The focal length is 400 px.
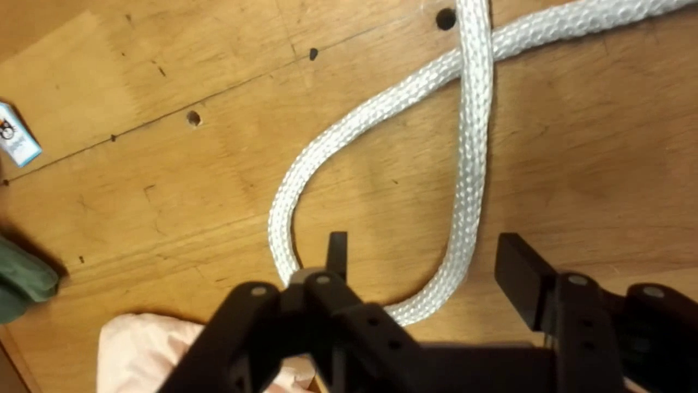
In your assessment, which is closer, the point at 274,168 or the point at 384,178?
the point at 384,178

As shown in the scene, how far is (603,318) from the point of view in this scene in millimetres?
96

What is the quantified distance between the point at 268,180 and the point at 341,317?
0.554 feet

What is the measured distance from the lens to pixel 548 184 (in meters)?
0.200

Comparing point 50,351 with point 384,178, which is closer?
point 384,178

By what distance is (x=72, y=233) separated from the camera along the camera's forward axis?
0.326 m

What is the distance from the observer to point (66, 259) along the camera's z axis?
0.337 m

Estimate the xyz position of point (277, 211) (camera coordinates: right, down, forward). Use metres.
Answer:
(-0.046, 0.008, 0.252)

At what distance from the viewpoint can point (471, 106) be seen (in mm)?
194

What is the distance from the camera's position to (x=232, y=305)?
0.354ft

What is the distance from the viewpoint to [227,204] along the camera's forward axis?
10.58 inches

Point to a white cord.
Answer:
(473, 136)

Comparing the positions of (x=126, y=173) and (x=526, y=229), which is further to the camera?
(x=126, y=173)

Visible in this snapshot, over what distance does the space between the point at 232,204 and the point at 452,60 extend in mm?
164

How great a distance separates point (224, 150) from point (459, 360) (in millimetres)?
209

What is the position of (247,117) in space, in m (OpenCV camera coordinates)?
(-0.063, -0.050, 0.245)

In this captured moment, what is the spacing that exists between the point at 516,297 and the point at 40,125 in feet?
1.137

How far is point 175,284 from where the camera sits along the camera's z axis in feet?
1.001
